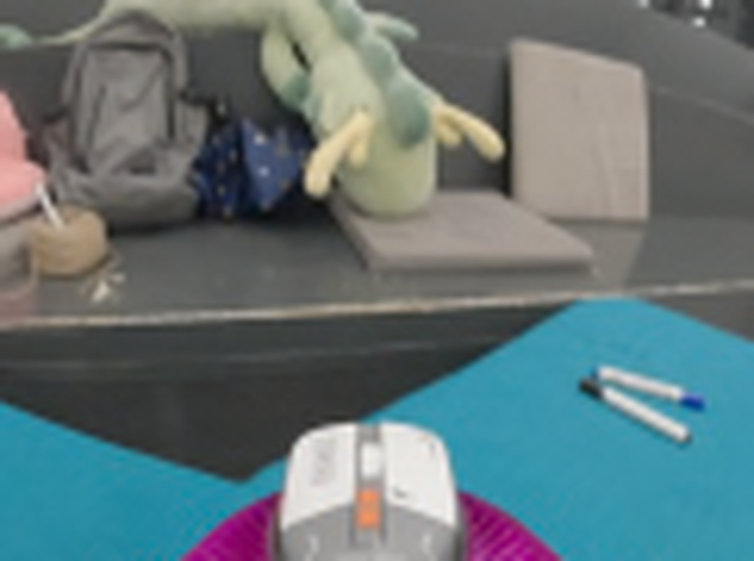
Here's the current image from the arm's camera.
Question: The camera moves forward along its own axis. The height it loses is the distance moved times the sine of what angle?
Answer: around 21 deg

